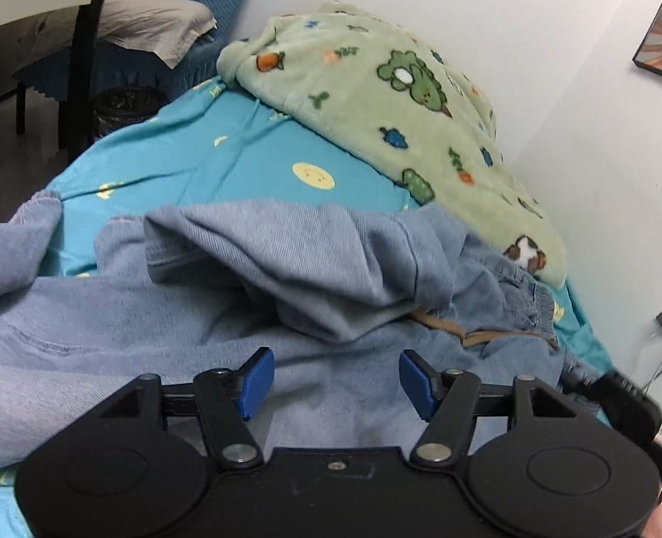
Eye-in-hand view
Input: Compare the depth of the teal bed sheet located at x=196, y=162 and point x=392, y=116. Which is farther? Use a full sentence. Don't guess: give NOT_FOUND if it isn't shown.
Output: Comparing the teal bed sheet located at x=196, y=162 with point x=392, y=116, the object at greater depth is point x=392, y=116.
Input: Where along the depth axis is point x=448, y=164, counting from the camera? Tell me briefly.
Output: The depth of point x=448, y=164 is 605 mm.
Input: Locate a dark bin and estimate the distance from the camera (mm). Don't guess: give NOT_FOUND if it isn't shown.
Output: x=122, y=108, 694 mm
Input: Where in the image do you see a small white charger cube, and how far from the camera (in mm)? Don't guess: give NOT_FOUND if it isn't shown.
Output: NOT_FOUND
Input: How far away does point x=320, y=111 sit from the point where this was shot? Tell me briefly.
Output: Point x=320, y=111 lies at roughly 565 mm from the camera.
Input: Locate a white wall and estimate the distance from the camera (mm). Don't guess: give NOT_FOUND if it isn't shown.
Output: x=572, y=108, 898 mm
Input: i need the depth for the green cartoon-print blanket located at x=374, y=94
Use a full sentence. Don't guess: give NOT_FOUND if it isn't shown.
Output: Seen from the camera, the green cartoon-print blanket located at x=374, y=94 lies at a depth of 587 mm.
